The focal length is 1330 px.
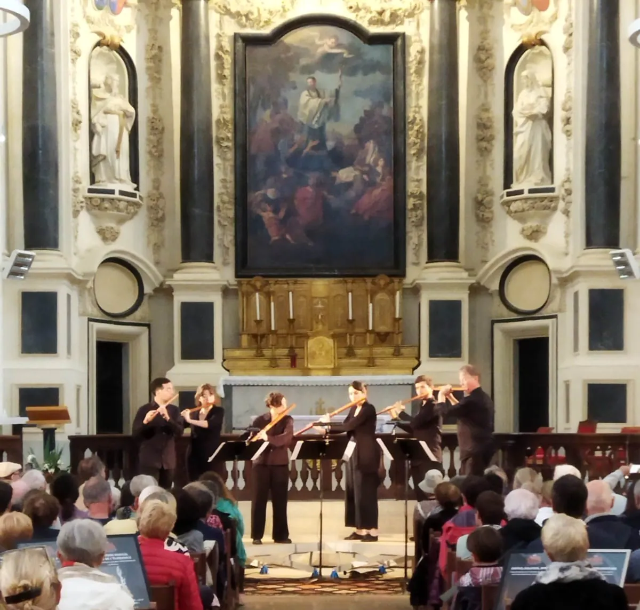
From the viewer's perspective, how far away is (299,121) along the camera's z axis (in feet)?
62.7

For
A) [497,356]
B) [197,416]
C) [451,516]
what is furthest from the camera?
[497,356]

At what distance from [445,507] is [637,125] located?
1014 centimetres

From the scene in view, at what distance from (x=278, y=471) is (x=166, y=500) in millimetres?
5075

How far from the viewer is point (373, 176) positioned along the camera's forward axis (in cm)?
1908

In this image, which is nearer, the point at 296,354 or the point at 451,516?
the point at 451,516

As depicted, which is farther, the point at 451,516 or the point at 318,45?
the point at 318,45

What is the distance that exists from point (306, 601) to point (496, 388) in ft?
31.8

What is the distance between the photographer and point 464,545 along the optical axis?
6773 mm

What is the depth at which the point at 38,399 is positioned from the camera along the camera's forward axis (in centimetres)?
1658

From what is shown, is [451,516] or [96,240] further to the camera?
[96,240]

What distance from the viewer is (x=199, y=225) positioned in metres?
18.7

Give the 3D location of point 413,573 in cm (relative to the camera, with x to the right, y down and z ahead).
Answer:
(59, 170, 842)

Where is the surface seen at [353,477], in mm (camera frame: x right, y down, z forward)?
(307, 1587, 12227)

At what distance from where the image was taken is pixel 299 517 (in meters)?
13.7

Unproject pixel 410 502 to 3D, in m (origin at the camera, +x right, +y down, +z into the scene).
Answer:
(0.99, 2.15, 14.39)

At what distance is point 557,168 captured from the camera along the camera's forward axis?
18.1 m

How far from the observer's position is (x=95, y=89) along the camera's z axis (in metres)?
18.1

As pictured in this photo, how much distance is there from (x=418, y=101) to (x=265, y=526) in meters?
8.33

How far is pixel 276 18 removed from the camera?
1917 centimetres

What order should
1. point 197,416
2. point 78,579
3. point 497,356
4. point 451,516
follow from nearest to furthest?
point 78,579 < point 451,516 < point 197,416 < point 497,356

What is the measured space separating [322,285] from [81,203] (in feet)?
11.6

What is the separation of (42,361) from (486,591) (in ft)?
38.4
